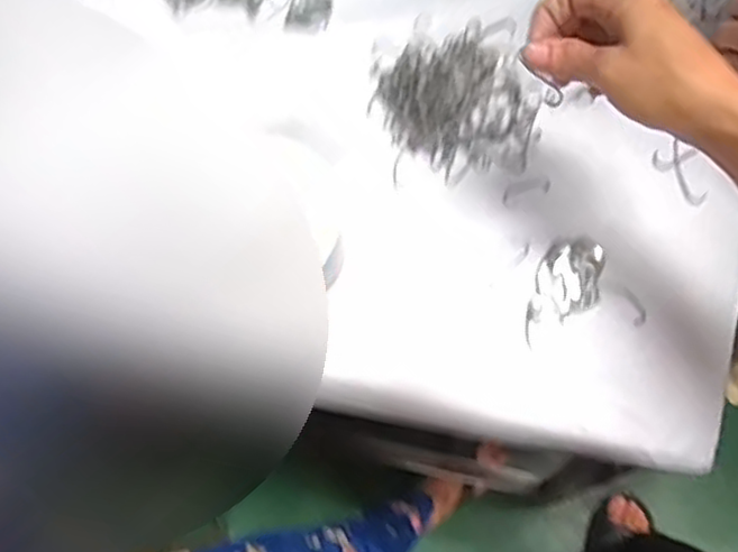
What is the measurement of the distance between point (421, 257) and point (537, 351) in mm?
104

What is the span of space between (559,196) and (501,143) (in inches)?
2.30

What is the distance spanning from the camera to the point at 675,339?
19.73 inches

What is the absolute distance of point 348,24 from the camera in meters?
0.602

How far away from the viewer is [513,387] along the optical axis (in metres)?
0.498

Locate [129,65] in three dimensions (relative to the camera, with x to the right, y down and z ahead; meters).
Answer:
(-0.174, -0.155, 0.634)

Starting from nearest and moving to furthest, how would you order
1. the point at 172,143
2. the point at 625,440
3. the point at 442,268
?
the point at 625,440
the point at 442,268
the point at 172,143

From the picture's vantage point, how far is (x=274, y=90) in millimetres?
608

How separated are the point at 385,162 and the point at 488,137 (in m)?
0.076

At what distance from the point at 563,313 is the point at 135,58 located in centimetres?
37.5

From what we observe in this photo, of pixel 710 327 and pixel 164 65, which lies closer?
pixel 710 327

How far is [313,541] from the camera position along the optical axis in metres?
0.891

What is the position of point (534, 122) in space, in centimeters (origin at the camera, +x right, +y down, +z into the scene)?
(12.1, -11.0, 56.0)

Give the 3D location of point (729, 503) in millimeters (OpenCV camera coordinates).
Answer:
(603, 380, 1192)

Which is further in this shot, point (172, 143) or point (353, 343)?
point (172, 143)

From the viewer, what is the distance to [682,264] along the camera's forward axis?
51.8cm

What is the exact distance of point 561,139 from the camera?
1.817ft

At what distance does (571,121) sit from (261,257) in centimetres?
24.7

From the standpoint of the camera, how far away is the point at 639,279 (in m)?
0.514

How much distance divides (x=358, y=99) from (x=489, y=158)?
0.343 feet

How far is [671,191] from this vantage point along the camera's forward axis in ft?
1.748

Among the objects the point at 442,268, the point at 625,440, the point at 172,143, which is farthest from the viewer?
the point at 172,143

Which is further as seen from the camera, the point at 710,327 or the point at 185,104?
the point at 185,104
